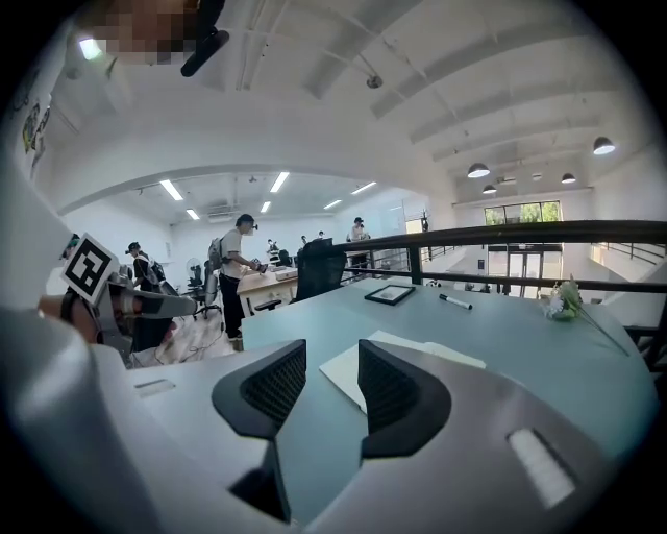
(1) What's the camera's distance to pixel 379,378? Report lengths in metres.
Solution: 0.08 m
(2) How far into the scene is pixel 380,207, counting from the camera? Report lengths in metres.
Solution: 5.19 m
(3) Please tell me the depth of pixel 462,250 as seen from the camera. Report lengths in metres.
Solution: 4.71 m
